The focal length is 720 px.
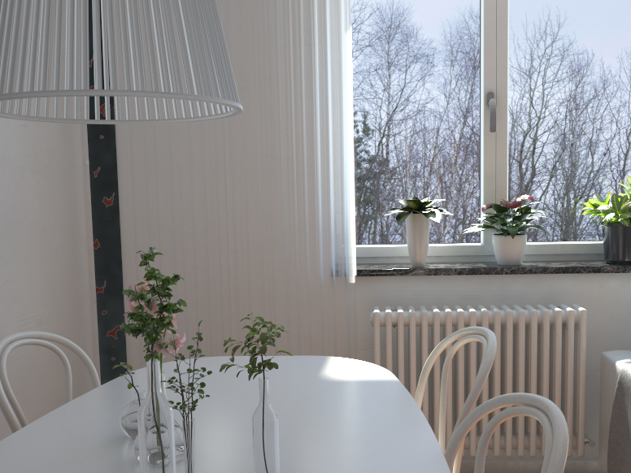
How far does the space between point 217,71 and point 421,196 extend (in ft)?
8.78

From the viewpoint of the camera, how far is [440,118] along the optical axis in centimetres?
336

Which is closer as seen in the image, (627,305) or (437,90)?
(627,305)

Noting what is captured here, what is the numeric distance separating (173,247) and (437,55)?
1.48 metres

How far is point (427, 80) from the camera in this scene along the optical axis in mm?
3354

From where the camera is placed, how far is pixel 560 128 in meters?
3.32

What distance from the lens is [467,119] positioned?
3351mm

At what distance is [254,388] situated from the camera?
6.08 ft

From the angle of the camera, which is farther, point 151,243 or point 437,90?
point 437,90

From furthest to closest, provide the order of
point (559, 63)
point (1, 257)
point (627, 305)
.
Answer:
point (559, 63) > point (627, 305) > point (1, 257)

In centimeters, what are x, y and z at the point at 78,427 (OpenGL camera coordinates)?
(-52, -42, -158)

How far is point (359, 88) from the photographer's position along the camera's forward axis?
11.1 feet

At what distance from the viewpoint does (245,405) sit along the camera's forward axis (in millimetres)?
1711

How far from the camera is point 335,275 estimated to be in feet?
10.2

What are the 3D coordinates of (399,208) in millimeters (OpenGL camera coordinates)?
(372, 123, -3189)

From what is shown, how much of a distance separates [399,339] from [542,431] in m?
0.71

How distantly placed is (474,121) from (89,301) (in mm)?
1944

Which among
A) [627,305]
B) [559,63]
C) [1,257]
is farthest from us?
[559,63]

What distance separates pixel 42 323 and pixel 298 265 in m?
1.05

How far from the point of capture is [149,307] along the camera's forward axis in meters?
1.20

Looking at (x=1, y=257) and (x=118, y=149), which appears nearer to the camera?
(x=1, y=257)

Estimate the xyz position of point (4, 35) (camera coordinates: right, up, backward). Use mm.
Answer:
(-304, 196, -719)

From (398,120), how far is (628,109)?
1047 millimetres
